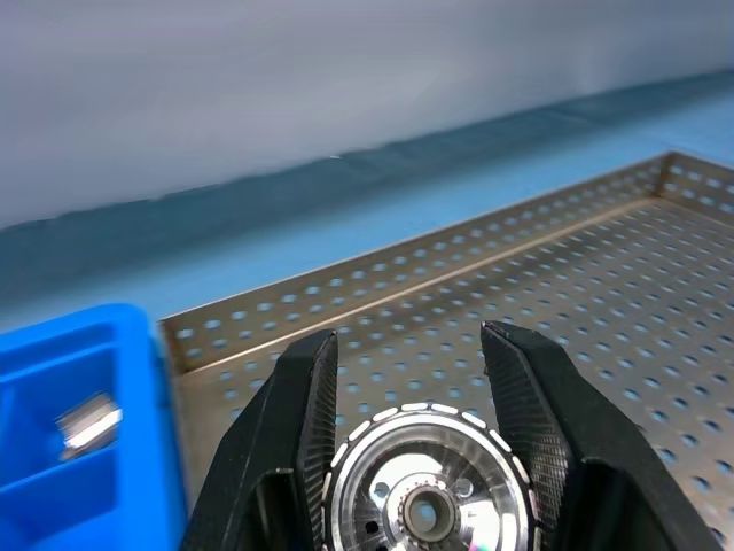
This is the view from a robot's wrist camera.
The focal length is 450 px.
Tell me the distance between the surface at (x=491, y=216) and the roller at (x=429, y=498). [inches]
Straight line: 10.4 in.
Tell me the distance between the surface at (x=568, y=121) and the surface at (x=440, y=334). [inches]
Straight line: 17.2 in.
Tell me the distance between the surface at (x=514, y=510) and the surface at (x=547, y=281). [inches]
Straight line: 10.4 in.
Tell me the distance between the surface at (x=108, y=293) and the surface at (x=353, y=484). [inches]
Straight line: 12.3 in.
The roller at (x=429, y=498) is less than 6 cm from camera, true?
no
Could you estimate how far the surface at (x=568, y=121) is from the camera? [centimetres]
The surface at (x=568, y=121) sits about 57.9 cm away.
